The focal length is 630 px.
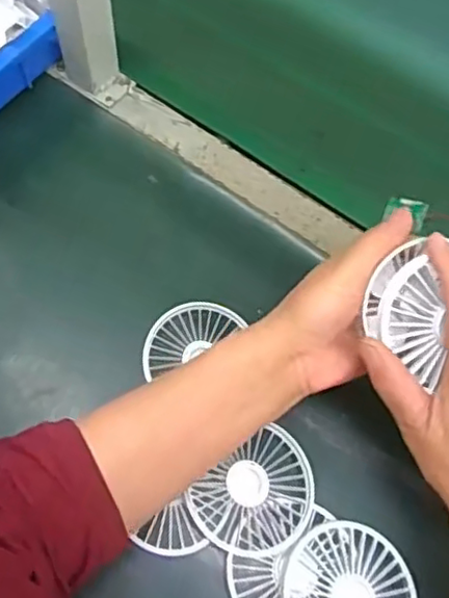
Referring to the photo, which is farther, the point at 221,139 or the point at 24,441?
the point at 221,139

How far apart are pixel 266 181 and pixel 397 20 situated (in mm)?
272

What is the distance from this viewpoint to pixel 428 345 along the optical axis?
0.412m

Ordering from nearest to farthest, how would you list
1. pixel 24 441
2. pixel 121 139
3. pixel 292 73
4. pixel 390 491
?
pixel 24 441 < pixel 390 491 < pixel 121 139 < pixel 292 73

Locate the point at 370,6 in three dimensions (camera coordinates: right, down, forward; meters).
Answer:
(0.161, -0.327, 0.679)

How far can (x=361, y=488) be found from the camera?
0.497 metres

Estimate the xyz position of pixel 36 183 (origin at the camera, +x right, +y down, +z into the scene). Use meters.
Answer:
(-0.173, -0.108, 0.553)

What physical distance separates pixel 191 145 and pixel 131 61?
21.8 centimetres

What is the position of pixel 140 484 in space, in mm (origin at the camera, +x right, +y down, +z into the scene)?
(-54, 109, 406)

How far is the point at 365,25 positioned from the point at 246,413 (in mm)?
486

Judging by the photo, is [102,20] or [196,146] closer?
[102,20]

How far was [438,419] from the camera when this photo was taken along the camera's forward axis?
1.296 ft

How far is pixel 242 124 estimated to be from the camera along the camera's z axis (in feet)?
2.420

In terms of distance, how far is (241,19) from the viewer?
0.700 m

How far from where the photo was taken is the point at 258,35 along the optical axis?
706 mm

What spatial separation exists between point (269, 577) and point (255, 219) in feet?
0.874

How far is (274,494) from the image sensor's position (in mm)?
479

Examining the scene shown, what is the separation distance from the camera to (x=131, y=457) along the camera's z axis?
401mm

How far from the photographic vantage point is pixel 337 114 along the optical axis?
0.717 m

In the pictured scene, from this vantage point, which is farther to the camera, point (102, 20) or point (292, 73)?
point (292, 73)

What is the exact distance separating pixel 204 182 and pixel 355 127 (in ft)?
0.811

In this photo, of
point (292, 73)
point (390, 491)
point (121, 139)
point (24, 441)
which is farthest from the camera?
point (292, 73)

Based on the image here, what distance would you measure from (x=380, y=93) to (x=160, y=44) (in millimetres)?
260
